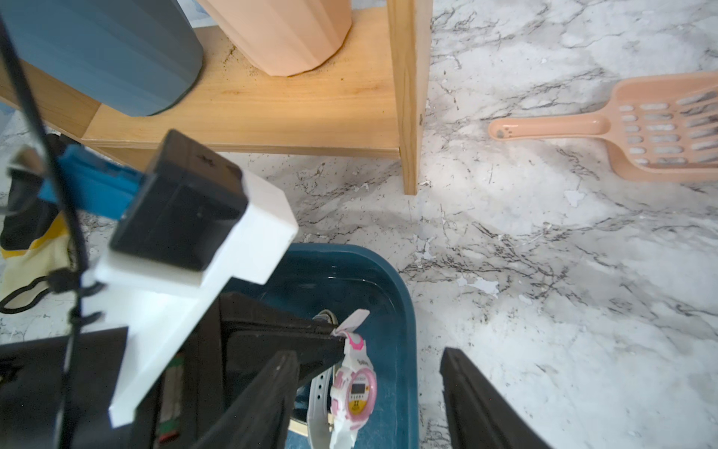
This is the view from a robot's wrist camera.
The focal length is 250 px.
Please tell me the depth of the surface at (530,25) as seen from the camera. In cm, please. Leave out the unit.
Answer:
28.9
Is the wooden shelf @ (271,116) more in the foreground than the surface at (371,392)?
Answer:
Nope
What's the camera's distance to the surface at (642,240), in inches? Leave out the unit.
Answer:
7.9
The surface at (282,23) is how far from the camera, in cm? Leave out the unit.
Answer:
17.6
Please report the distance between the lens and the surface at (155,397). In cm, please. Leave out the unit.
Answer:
9.1
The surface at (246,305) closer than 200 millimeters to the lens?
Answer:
Yep
